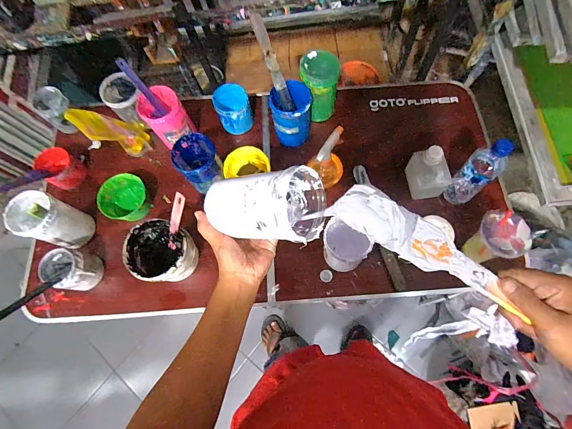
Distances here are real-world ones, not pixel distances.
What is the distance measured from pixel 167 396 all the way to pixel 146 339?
1257 mm

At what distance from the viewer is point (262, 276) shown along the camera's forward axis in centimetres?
45.2

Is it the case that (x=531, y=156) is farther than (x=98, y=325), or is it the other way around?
(x=98, y=325)

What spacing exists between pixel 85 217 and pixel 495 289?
0.860 metres

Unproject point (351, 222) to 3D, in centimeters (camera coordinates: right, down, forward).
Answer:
(7.2, 0.8, 34.2)

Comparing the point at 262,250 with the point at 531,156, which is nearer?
the point at 262,250

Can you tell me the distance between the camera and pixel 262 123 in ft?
2.898

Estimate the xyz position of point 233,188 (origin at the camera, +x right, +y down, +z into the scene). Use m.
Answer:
(-0.069, -0.035, 0.425)

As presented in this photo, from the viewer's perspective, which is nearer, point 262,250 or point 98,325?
point 262,250

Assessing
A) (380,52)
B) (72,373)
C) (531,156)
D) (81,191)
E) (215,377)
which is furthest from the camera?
(380,52)

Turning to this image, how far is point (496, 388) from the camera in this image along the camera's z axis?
35.42 inches

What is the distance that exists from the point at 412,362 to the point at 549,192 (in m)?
0.893

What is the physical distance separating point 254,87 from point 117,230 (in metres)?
1.127

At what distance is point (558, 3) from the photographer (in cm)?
57.4

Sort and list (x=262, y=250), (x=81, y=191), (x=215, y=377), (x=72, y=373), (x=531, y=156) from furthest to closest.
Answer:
(x=72, y=373) → (x=81, y=191) → (x=531, y=156) → (x=262, y=250) → (x=215, y=377)

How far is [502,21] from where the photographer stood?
28.85 inches

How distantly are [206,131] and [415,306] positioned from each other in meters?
1.054

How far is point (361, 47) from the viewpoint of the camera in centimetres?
154.3

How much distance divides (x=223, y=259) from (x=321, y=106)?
21.21 inches

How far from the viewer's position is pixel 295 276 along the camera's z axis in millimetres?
734

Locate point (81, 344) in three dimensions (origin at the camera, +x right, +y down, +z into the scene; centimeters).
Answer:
(-83.9, 53.6, 134.9)

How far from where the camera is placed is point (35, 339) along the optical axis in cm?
136.2

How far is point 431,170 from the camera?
2.265 feet
